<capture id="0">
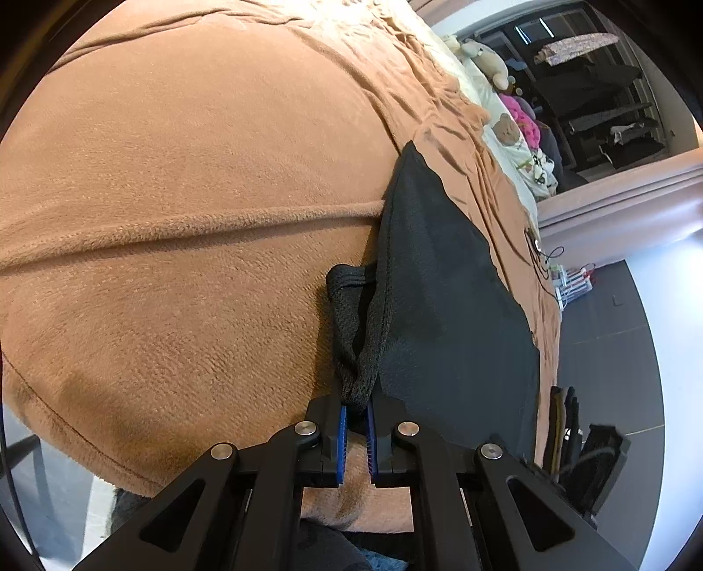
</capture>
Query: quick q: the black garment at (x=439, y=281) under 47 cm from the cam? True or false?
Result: true
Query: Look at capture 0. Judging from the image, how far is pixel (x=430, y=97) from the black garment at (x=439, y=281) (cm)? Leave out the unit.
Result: 52.7
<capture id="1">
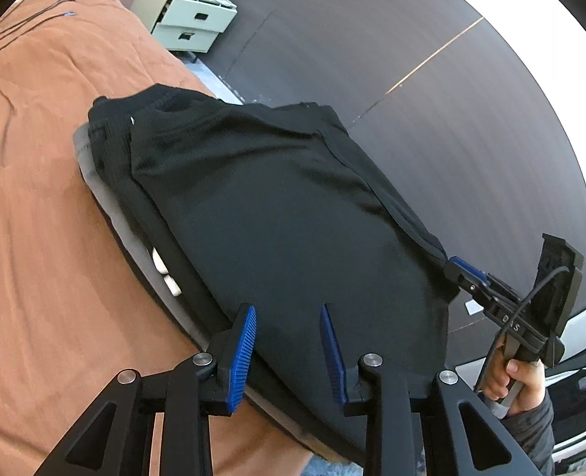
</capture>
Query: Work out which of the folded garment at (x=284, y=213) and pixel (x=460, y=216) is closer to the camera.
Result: folded garment at (x=284, y=213)
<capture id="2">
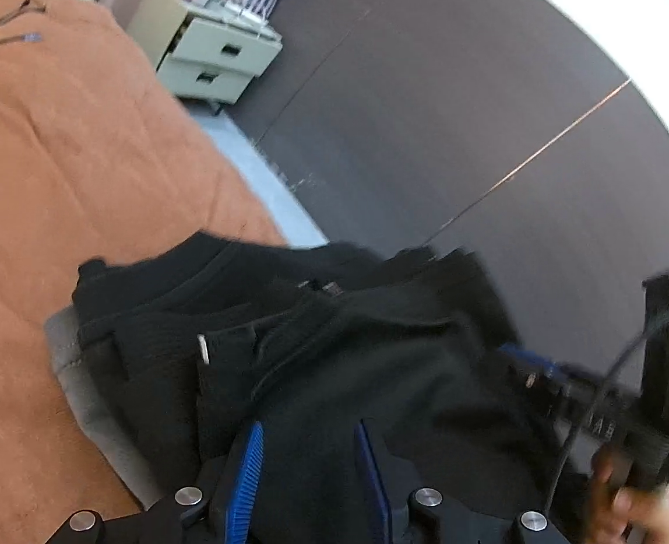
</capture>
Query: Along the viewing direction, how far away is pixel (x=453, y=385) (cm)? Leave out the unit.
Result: 21.4
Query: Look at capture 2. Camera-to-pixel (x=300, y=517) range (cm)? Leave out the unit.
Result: 11.4
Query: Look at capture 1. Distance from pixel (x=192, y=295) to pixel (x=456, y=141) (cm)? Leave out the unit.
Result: 108.3
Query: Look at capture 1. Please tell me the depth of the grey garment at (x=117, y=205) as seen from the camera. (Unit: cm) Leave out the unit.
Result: 14.8
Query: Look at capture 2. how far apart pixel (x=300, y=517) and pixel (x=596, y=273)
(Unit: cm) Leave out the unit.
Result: 106.6
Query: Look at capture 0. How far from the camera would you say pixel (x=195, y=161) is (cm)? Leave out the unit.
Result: 10.2
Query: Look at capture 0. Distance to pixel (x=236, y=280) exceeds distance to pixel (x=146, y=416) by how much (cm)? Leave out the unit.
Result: 3.9
